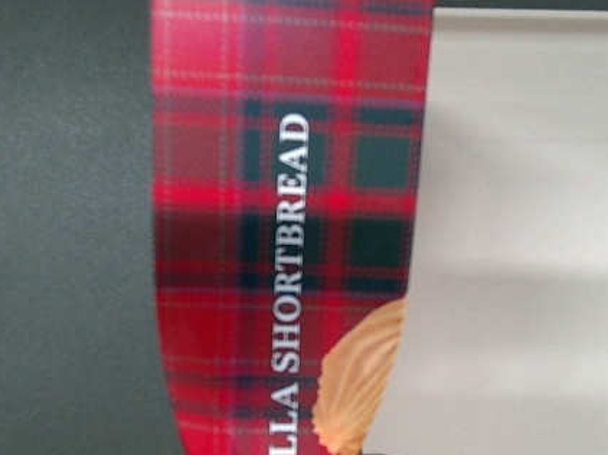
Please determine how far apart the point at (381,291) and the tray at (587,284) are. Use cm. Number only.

18

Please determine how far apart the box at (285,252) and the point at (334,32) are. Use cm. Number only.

3

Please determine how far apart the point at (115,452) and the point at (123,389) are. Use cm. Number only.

3

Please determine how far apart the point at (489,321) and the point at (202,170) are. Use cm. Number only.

18

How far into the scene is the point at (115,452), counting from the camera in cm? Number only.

23

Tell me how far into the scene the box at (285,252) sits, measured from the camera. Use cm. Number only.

9

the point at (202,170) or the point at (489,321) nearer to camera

point at (202,170)

